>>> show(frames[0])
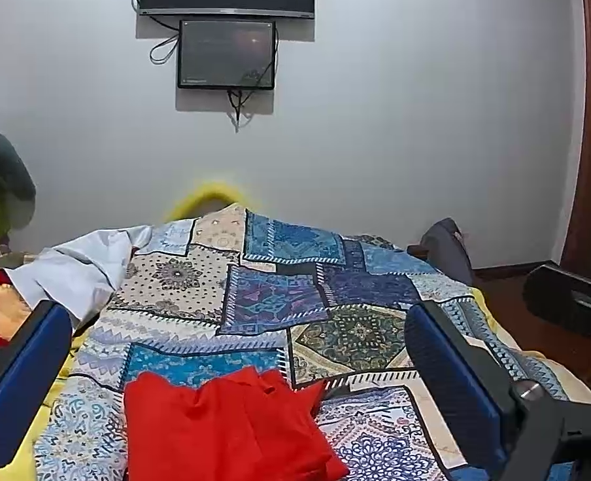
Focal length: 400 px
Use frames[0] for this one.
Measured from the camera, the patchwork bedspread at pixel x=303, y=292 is 0.8 m away.
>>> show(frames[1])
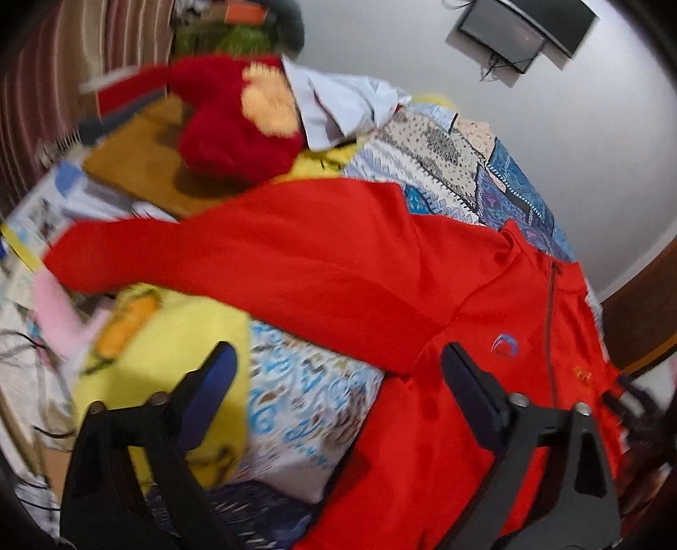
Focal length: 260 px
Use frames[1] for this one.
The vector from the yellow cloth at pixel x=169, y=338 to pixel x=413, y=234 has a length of 0.2 m.
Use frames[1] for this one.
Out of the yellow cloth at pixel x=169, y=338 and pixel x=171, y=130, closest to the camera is the yellow cloth at pixel x=169, y=338.
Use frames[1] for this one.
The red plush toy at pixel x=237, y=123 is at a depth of 0.3 m.
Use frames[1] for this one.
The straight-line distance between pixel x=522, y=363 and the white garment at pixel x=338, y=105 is 0.5 m.
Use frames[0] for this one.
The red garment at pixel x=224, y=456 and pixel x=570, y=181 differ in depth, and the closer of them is the red garment at pixel x=224, y=456.
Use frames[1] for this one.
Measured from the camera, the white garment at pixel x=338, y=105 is 0.4 m away.
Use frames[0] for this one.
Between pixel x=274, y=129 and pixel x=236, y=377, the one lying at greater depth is pixel x=274, y=129.
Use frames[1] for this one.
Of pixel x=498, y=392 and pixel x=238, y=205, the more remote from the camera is pixel x=238, y=205.
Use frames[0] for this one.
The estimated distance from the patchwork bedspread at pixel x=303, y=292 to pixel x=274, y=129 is 1.1 m.
